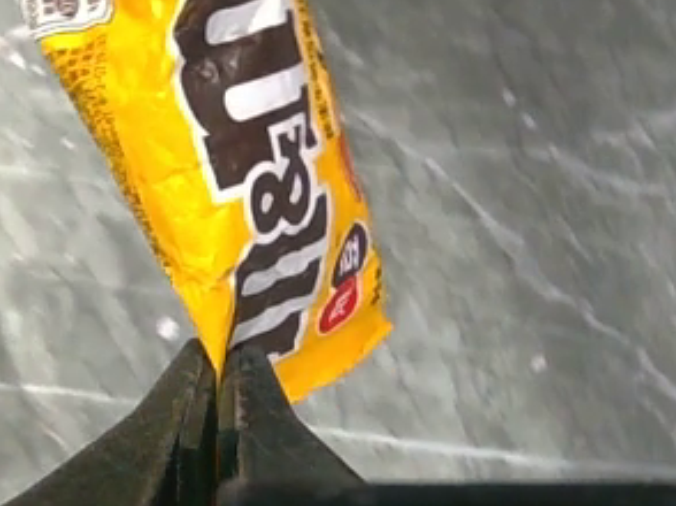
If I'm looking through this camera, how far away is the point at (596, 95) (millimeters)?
about 324 mm
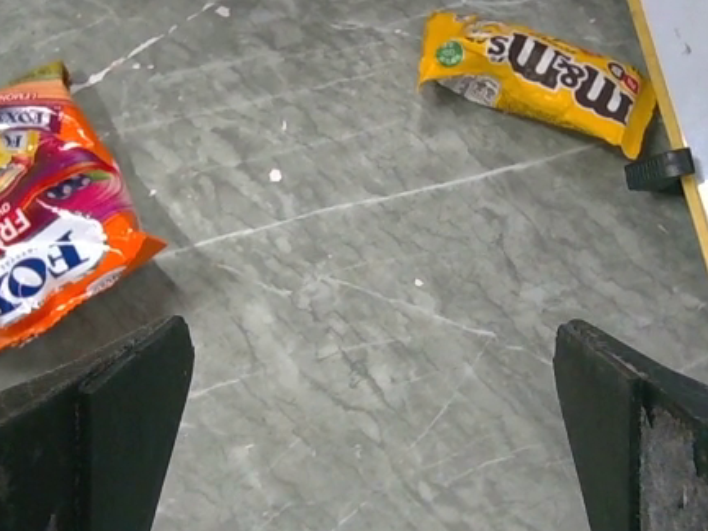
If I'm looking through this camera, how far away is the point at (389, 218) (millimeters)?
about 339 mm
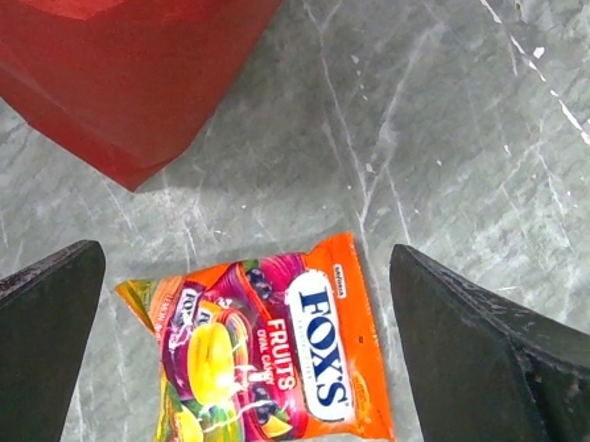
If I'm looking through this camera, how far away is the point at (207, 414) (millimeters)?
about 336 mm
